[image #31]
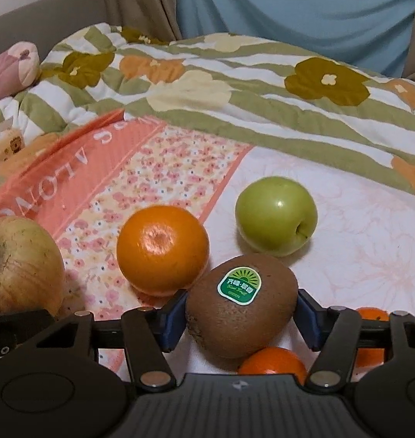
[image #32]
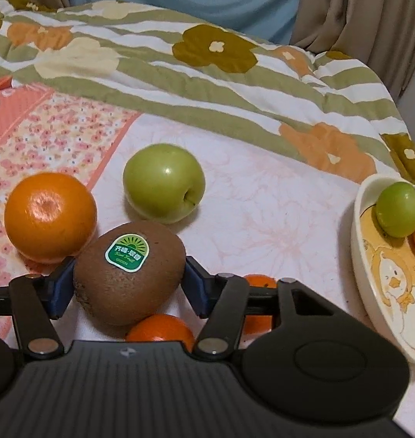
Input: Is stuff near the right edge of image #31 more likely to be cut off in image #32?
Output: no
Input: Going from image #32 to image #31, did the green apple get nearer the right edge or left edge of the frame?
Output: right edge
